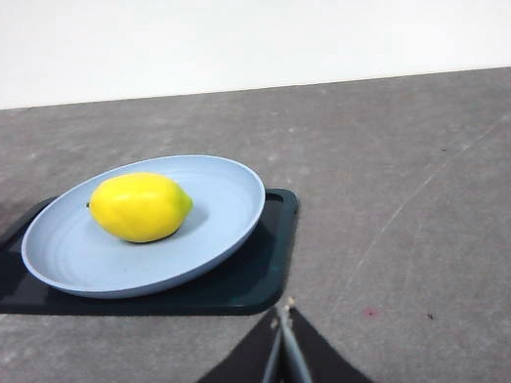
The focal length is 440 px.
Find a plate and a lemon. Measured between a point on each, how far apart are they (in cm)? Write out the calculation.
Plate: pixel (69, 253), depth ~ 36.7 cm
Lemon: pixel (141, 207), depth ~ 34.0 cm
Difference across the image ~ 7.7 cm
Depth difference = 36.7 - 34.0 = 2.7 cm
Distance = sqrt(difference across the image**2 + depth difference**2) = sqrt(7.7**2 + 2.7**2) = 8.2 cm
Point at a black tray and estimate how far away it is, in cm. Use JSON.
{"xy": [245, 285], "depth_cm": 31.4}
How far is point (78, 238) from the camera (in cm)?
38.3
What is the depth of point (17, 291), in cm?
34.0
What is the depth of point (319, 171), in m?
0.459
